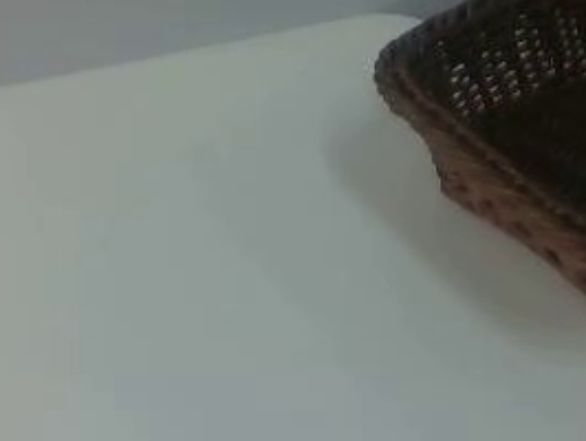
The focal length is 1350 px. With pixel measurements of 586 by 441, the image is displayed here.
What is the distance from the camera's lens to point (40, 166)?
0.71 m

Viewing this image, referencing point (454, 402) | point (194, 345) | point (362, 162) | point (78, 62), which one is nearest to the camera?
point (454, 402)

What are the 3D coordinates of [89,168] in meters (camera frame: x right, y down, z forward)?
(-0.106, -0.027, 0.710)

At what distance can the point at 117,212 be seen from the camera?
0.68 meters

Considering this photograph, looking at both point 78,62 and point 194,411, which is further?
point 78,62

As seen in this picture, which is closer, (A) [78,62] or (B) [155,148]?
(B) [155,148]

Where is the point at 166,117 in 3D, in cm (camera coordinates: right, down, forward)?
(-6.8, -5.5, 73.6)

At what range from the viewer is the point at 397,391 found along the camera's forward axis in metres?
0.58

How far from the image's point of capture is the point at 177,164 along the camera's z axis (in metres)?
0.71

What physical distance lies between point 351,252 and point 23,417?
17.3cm

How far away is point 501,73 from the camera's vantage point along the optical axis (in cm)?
67.0

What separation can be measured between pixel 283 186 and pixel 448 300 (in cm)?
11.7

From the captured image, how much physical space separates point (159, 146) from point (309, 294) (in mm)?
140

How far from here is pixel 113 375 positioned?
59.8 centimetres

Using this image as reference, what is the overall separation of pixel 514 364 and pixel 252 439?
119 mm

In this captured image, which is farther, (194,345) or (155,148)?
(155,148)

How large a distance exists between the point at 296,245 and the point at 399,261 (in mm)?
51

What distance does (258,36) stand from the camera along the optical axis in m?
0.78

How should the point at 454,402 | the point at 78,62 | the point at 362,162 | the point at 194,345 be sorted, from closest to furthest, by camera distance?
1. the point at 454,402
2. the point at 194,345
3. the point at 362,162
4. the point at 78,62

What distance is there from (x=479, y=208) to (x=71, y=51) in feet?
0.85

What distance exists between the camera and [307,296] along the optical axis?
62.5 cm

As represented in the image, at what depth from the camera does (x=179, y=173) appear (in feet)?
2.30

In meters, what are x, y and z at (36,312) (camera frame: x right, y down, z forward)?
(-0.121, 0.043, 0.634)
